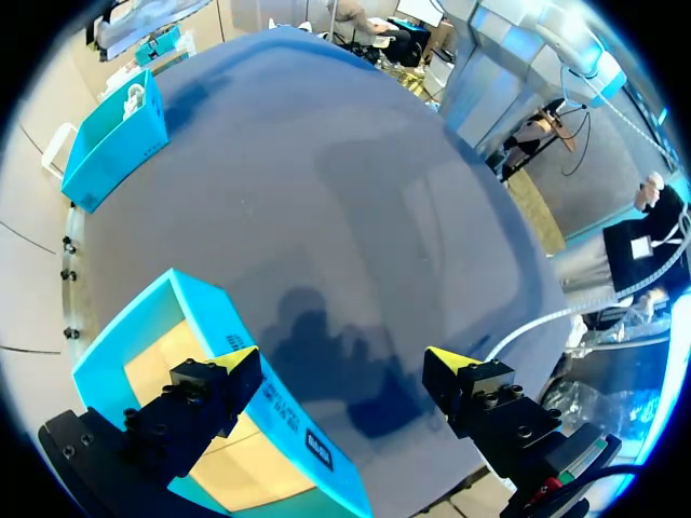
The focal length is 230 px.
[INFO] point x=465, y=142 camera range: 18.5 inches.
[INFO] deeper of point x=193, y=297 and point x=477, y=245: Point x=477, y=245.
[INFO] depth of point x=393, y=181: 15.8 inches.
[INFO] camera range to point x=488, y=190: 17.2 inches.
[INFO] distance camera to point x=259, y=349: 11.9 inches.
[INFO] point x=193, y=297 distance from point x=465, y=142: 25.5 inches.
